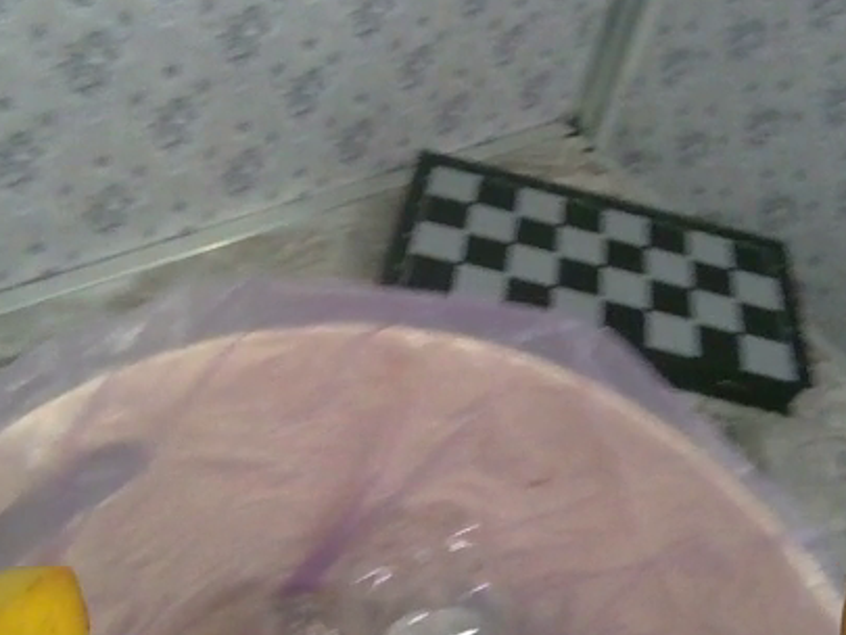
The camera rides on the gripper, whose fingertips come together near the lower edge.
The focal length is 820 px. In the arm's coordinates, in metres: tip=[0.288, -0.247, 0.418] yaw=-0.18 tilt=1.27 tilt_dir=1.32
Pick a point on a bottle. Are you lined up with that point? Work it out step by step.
Bottle: at (427, 627)
Where the gripper would land if lowered vertically: below the picture
Error right in the picture ≈ 0.034 m
Error up in the picture ≈ 0.106 m
Picture right, in the arm's axes = (cos(yaw), sin(yaw)) = (cos(-0.18), sin(-0.18)) = (0.984, -0.179)
Picture up, in the arm's axes = (-sin(yaw), cos(yaw)) = (0.179, 0.984)
Move = error right × picture right + error up × picture up = 0.034 × (0.984, -0.179) + 0.106 × (0.179, 0.984) = (0.052, 0.098) m
Goal = tip + move = (0.288, -0.247) + (0.052, 0.098) = (0.340, -0.149) m
Length of the move = √(0.052² + 0.098²) = 0.111 m
Lined up (within 0.02 m)? 0.111 ≥ 0.02, so no
